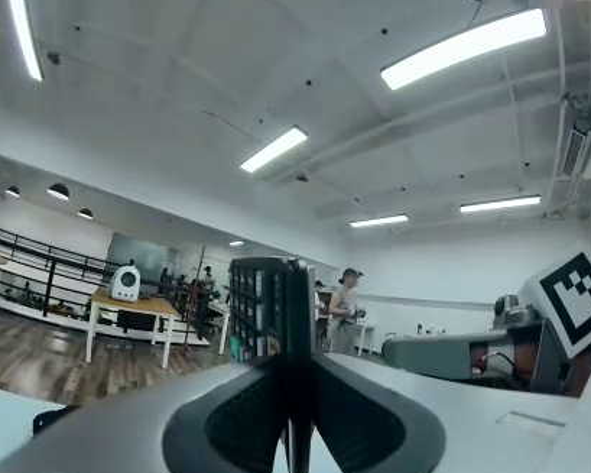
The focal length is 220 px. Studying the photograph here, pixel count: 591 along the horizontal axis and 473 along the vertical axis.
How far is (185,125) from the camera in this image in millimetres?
3210

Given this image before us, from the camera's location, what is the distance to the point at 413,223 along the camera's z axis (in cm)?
432.2

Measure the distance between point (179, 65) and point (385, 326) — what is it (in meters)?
5.986

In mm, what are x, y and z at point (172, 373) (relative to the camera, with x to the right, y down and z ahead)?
(-1426, 1574, 2044)

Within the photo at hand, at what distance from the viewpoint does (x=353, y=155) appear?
10.556 ft

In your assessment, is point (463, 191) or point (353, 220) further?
point (353, 220)

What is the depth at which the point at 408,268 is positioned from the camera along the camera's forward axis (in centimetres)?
448.9

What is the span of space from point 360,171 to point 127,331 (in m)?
4.610

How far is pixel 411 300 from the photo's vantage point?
4285mm

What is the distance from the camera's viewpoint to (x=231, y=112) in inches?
114.86

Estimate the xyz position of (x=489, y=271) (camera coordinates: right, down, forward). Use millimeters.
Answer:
(3674, 625, 3272)

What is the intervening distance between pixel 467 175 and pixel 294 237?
11.764 feet

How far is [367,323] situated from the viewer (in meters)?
4.859

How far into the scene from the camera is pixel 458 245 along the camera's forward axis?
3812 mm

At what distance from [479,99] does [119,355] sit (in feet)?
16.954

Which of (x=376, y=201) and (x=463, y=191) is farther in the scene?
(x=376, y=201)

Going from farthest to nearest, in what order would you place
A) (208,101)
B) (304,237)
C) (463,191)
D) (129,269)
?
1. (304,237)
2. (463,191)
3. (208,101)
4. (129,269)

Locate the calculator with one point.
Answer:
(269, 303)
